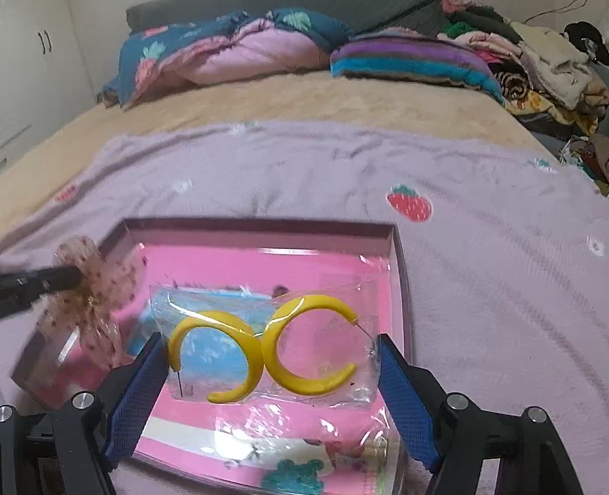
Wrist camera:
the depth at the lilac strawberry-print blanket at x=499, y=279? 249 millimetres
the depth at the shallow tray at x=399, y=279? 236 millimetres
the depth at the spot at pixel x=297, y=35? 977 millimetres
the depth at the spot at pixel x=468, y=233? 302 millimetres
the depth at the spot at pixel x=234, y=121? 653 millimetres
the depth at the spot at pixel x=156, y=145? 529 millimetres
